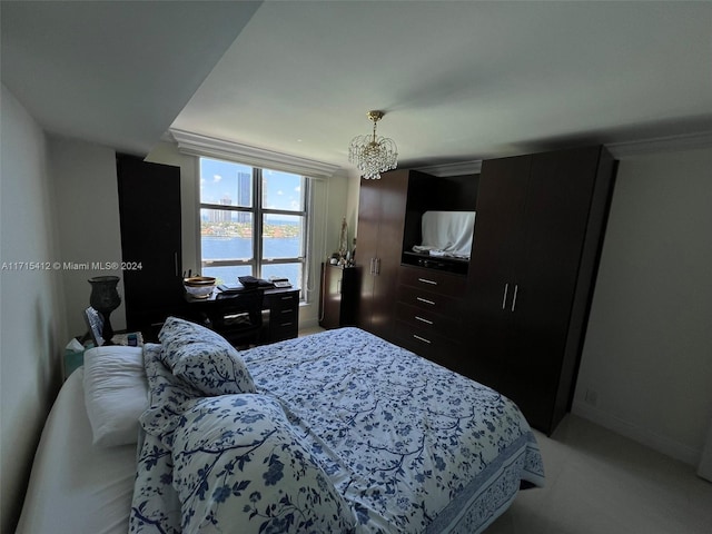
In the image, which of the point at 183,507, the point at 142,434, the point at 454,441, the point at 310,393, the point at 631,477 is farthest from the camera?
the point at 631,477

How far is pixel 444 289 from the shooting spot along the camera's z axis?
2.96 metres

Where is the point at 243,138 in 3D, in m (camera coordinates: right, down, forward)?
(-1.11, -1.26, 2.76)

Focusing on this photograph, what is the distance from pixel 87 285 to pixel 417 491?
264cm

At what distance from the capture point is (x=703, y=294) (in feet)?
6.58

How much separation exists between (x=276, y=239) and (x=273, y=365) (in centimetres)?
228

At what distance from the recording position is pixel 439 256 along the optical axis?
306cm

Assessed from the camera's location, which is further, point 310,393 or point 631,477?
point 631,477

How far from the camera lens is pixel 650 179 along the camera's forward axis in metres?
2.19

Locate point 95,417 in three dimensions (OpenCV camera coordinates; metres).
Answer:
(-0.96, 0.55, 1.03)

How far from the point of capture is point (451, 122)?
203cm

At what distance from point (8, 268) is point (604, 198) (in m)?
3.63

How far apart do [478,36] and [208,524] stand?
1802 mm

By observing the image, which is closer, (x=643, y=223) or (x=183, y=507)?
(x=183, y=507)

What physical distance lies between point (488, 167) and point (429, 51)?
1.61 m

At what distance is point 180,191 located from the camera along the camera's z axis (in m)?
2.75

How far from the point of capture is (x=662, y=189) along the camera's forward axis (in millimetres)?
2145

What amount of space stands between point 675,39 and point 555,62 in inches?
14.7

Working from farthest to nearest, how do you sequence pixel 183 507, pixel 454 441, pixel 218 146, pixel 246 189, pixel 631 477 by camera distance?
pixel 246 189
pixel 218 146
pixel 631 477
pixel 454 441
pixel 183 507

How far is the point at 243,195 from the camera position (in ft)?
11.2

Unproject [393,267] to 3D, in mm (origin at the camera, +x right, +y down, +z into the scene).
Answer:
(455, 7, 3432)

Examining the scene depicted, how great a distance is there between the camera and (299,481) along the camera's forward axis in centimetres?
78

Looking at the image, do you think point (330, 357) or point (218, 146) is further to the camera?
point (218, 146)
